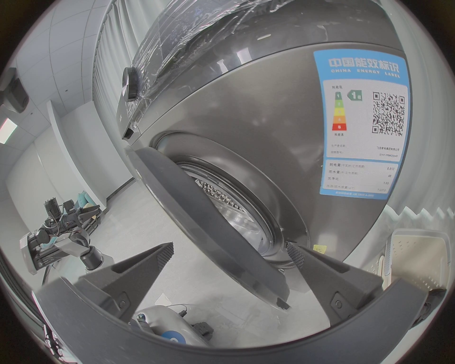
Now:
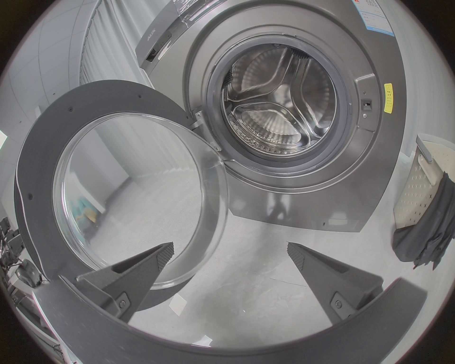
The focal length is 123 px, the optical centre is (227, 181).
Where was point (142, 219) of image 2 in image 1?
[137, 229]
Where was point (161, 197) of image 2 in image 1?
[156, 210]
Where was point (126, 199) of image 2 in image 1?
[127, 202]
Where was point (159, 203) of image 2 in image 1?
[154, 216]
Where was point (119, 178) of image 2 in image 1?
[123, 178]
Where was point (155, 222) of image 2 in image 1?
[148, 235]
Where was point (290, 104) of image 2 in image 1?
hidden
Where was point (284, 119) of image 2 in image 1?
hidden
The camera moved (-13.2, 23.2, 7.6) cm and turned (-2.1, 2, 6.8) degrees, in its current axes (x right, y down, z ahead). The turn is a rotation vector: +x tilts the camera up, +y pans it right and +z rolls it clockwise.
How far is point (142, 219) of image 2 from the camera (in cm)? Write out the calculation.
In image 1: (137, 229)
Lens distortion: too large to triangulate
Depth by eye ≈ 107.1 cm
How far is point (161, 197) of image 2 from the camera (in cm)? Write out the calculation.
In image 1: (156, 210)
Lens distortion: too large to triangulate
Depth by eye ≈ 125.0 cm
